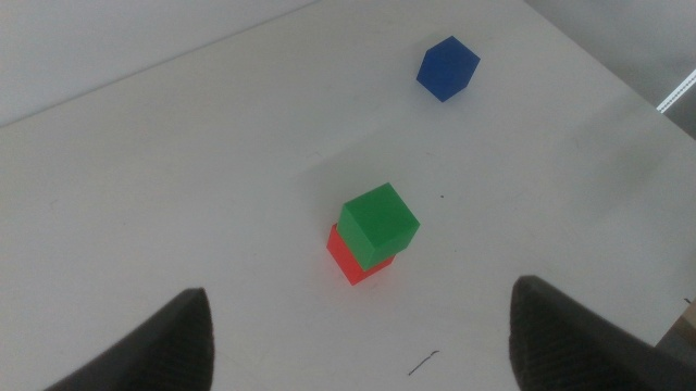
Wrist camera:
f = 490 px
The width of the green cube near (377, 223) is 6.6 cm.
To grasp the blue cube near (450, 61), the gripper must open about 6.9 cm.
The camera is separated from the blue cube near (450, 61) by 62.6 cm.
